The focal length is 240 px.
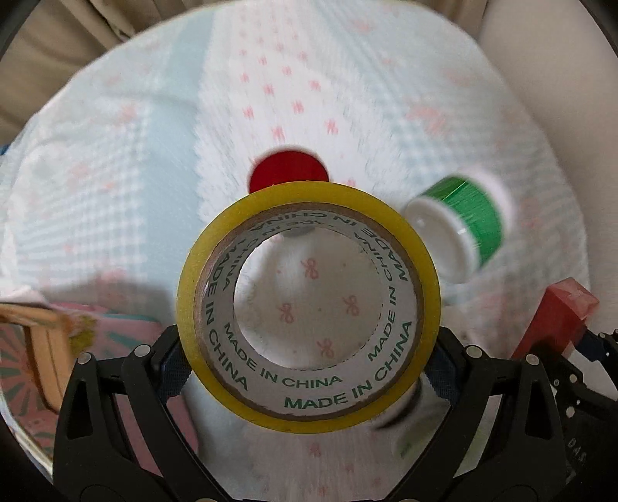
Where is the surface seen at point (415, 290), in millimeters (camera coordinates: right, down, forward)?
(38, 18, 76)

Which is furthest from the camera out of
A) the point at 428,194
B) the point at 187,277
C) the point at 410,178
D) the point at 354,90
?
the point at 354,90

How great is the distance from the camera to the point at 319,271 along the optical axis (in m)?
0.147

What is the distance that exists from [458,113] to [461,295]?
17.7cm

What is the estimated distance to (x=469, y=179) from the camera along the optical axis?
105 millimetres

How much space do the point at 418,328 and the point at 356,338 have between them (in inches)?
2.69

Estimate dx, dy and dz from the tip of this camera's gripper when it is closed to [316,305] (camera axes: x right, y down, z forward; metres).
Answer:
(0.005, 0.006, 0.011)

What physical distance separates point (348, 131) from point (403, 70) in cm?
12.4

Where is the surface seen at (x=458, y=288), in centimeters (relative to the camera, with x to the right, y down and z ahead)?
(10.6, 3.5, 14.1)

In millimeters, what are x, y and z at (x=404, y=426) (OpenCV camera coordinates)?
(67, 131, 116)

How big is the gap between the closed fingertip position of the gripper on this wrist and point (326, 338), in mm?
29

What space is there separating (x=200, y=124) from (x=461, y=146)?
0.767 ft

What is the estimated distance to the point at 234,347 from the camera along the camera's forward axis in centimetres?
9.1

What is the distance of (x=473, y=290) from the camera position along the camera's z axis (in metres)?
0.139

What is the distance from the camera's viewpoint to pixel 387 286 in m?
0.103

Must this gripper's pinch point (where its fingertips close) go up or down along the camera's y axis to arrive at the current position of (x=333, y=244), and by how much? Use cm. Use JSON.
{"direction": "up", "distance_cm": 3.1}

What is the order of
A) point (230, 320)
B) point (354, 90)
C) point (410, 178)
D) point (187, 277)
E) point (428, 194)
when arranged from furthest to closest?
point (354, 90), point (410, 178), point (428, 194), point (230, 320), point (187, 277)

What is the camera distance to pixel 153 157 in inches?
6.73

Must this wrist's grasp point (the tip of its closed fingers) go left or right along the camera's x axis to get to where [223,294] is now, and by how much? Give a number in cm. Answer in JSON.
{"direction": "left", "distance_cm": 3.5}

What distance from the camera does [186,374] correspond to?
0.075 meters

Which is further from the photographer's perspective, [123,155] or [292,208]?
[123,155]

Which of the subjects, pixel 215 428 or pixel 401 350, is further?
pixel 215 428

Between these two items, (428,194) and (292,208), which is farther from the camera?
(428,194)

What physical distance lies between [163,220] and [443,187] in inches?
7.49

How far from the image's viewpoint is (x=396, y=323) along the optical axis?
92 mm

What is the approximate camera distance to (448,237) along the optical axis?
109mm

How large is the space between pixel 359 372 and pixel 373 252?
5.3cm
